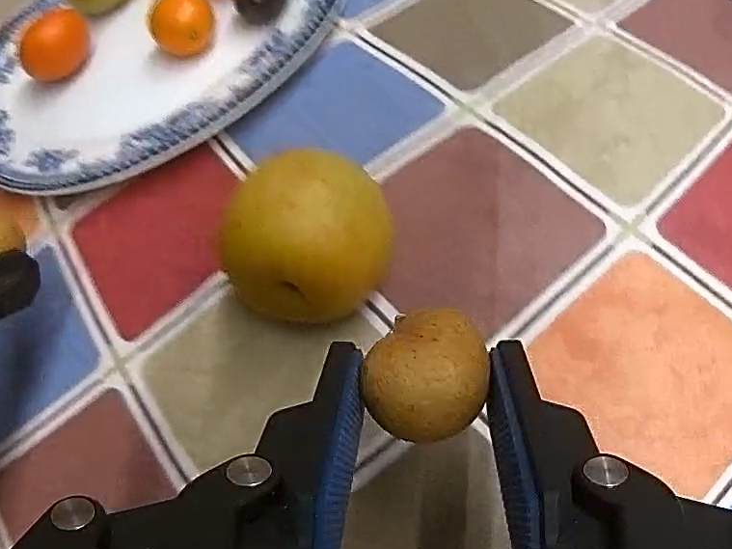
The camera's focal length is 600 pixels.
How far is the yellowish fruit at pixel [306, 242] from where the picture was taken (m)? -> 0.143 meters
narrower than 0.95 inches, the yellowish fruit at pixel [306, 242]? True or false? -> false
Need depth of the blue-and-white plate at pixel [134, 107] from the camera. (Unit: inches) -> 9.3 inches
